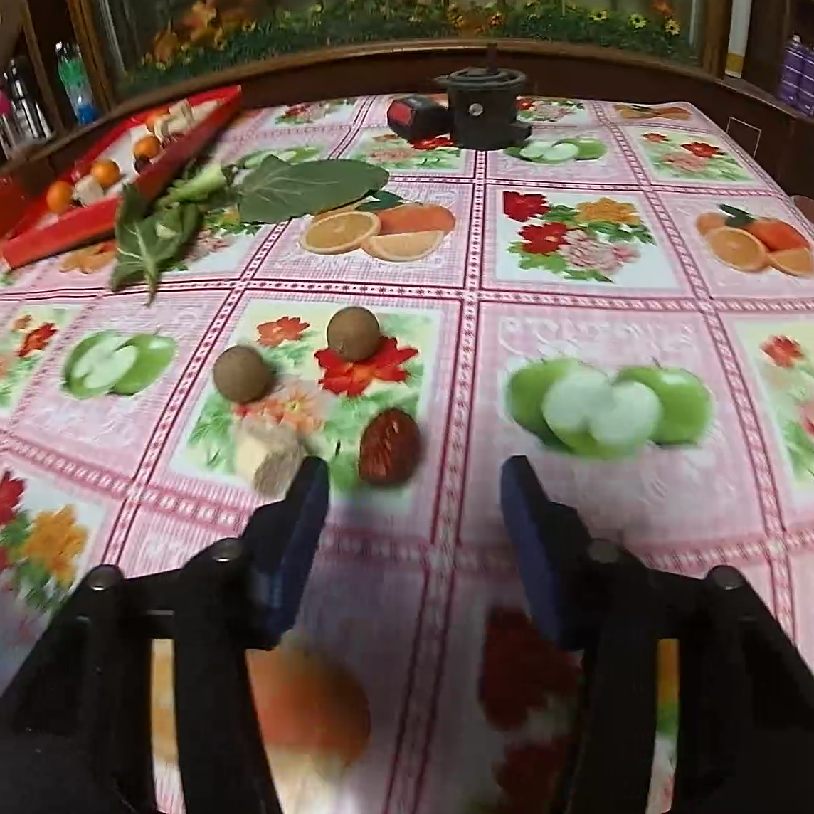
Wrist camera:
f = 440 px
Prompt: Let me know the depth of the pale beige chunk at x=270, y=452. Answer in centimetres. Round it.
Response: 13 cm

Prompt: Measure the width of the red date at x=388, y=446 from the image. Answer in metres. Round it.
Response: 0.02 m

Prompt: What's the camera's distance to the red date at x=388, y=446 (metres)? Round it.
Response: 0.14 m

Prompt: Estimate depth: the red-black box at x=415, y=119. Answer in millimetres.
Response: 331 mm

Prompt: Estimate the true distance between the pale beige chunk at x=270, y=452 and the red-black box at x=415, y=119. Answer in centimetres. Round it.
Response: 31 cm

